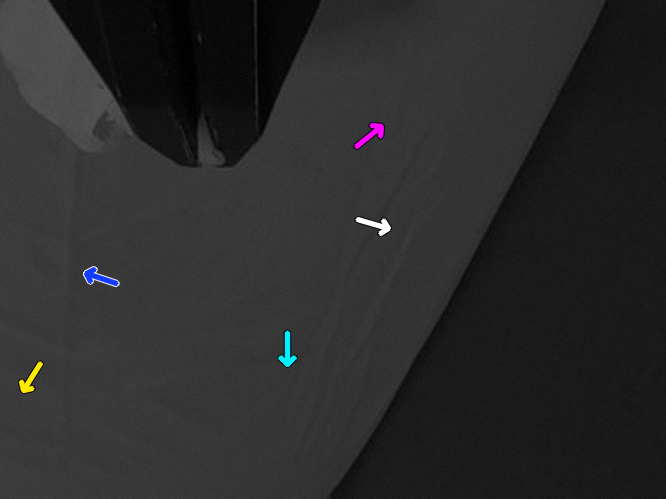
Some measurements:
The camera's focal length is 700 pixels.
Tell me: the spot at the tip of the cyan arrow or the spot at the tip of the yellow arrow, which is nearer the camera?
the spot at the tip of the yellow arrow
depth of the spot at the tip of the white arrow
roughly 60.7cm
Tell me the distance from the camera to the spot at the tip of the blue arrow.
roughly 52.0cm
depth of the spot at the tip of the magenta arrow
roughly 53.0cm
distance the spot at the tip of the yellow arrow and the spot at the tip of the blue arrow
roughly 14.4cm
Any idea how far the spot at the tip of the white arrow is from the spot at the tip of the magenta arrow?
roughly 10.8cm
